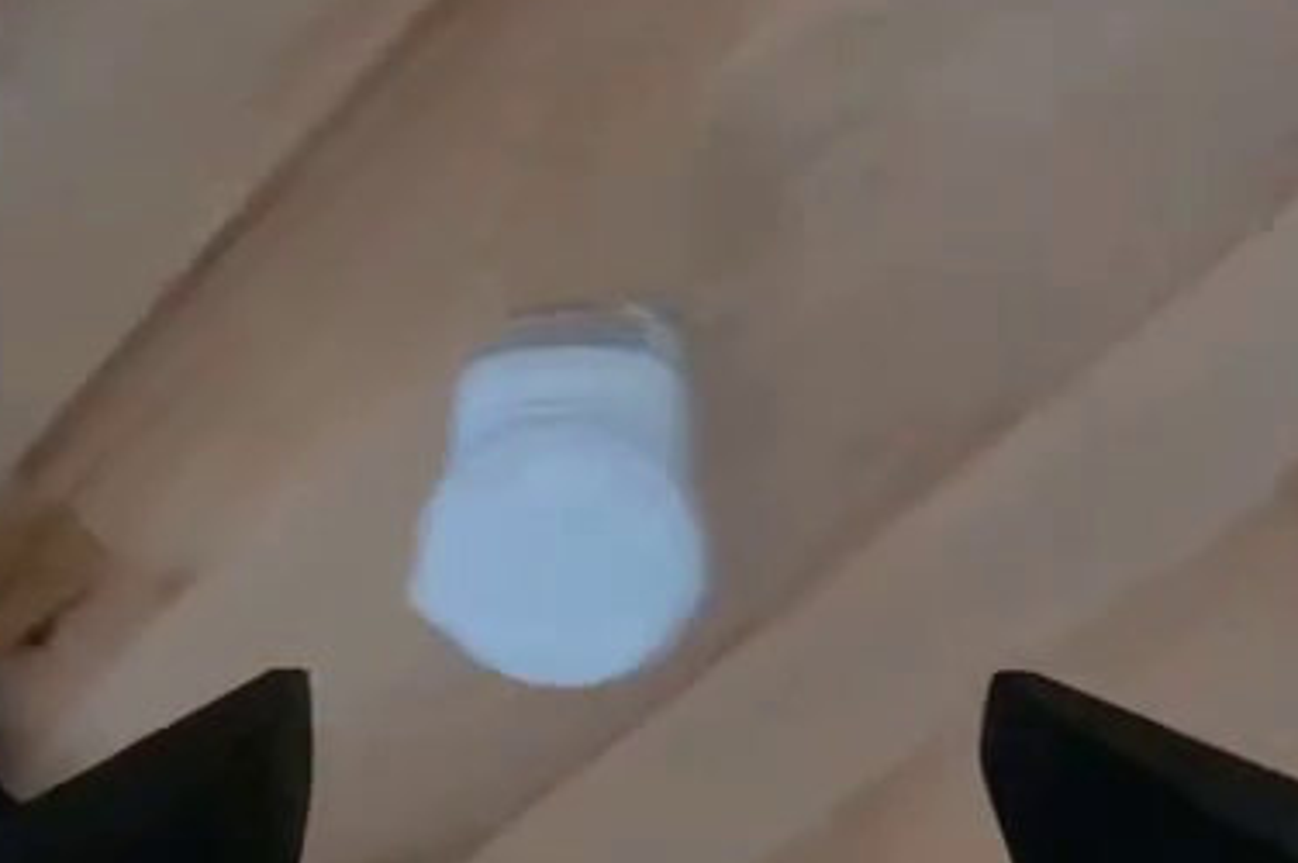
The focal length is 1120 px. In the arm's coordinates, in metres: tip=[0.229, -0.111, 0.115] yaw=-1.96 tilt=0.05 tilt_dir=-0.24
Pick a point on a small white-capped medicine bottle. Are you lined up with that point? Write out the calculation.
Small white-capped medicine bottle: at (557, 536)
Spot straight below the gripper: (641, 569)
Gap right in the image ≈ -0.011 m
Gap up in the image ≈ 0.004 m
Image right, in the arm's axes = (cos(yaw), sin(yaw)) = (cos(-1.96), sin(-1.96)) = (-0.379, -0.925)
Image up, in the arm's axes = (-sin(yaw), cos(yaw)) = (0.925, -0.379)
Move = gap right × image right + gap up × image up = -0.011 × (-0.379, -0.925) + 0.004 × (0.925, -0.379) = (0.008, 0.009) m
New position = tip + move = (0.229, -0.111) + (0.008, 0.009) = (0.237, -0.102) m
Distance to move = √(0.008² + 0.009²) = 0.012 m
Lined up (within 0.02 m)? 0.012 < 0.02, so yes
